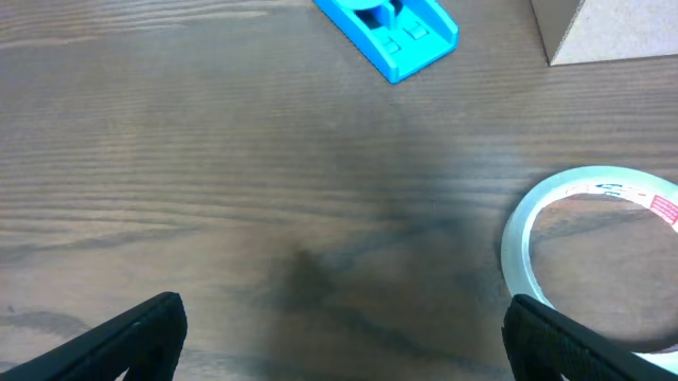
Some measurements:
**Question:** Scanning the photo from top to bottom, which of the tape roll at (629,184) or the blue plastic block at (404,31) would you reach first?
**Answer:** The blue plastic block

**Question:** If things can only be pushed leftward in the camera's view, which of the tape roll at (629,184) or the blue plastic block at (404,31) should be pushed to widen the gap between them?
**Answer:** The blue plastic block

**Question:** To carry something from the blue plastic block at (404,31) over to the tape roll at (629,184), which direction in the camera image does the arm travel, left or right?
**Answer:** Right

